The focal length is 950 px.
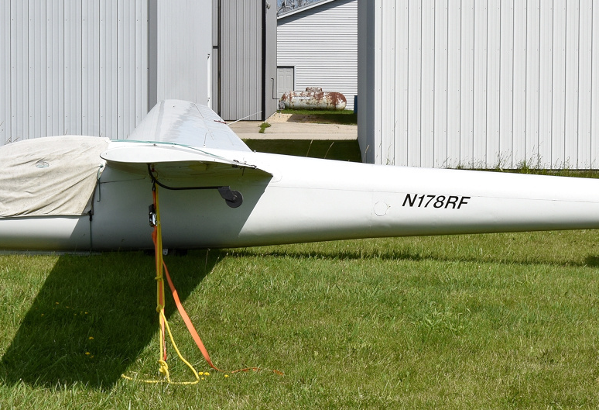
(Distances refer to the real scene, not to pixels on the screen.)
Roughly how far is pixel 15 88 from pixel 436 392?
13.6 m

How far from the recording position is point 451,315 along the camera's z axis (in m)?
7.60

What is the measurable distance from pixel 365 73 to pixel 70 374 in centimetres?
1549

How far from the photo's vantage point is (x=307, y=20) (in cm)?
5922

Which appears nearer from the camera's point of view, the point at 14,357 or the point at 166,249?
the point at 14,357

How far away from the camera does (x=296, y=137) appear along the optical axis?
30394 millimetres

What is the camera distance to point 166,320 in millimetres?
7029

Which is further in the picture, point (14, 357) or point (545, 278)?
point (545, 278)

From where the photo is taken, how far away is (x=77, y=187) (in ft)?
31.0

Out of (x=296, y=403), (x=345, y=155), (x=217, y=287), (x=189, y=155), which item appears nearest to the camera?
(x=296, y=403)

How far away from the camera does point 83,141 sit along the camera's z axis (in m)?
9.76

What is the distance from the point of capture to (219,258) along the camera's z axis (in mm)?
9877

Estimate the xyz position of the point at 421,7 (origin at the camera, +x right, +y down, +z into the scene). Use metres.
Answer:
(2.21, -3.58, 17.12)

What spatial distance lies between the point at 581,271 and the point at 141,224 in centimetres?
447

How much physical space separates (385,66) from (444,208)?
8.69m

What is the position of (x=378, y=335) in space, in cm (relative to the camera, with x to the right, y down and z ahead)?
(60, 98, 714)

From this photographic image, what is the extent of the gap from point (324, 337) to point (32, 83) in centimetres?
1212

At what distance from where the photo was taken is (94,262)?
30.8 feet

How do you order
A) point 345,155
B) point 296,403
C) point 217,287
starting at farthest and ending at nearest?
point 345,155
point 217,287
point 296,403

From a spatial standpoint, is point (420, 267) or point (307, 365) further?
point (420, 267)

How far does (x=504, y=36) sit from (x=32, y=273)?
10.8m

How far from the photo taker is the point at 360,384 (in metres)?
6.07

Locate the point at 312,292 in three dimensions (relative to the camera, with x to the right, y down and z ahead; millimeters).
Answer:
(115, 773, 8379)
